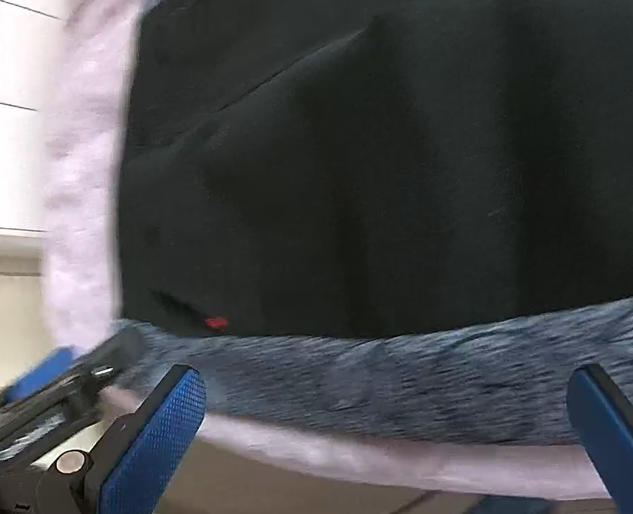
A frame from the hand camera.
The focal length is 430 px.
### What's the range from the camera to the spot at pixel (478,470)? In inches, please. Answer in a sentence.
From the lens, the spot at pixel (478,470) is about 6.2 in away.

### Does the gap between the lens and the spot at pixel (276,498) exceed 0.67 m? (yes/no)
Yes.

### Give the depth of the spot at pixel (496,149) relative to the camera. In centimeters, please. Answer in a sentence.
The camera sees the spot at pixel (496,149) at a depth of 13.3 cm.

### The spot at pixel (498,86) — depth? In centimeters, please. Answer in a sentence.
From where the picture was taken, the spot at pixel (498,86) is about 13.1 cm away.

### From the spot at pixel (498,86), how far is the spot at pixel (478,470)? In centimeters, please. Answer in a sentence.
Measured point to point, the spot at pixel (498,86) and the spot at pixel (478,470) are 15.3 cm apart.

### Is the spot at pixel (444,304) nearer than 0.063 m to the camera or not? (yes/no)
No.

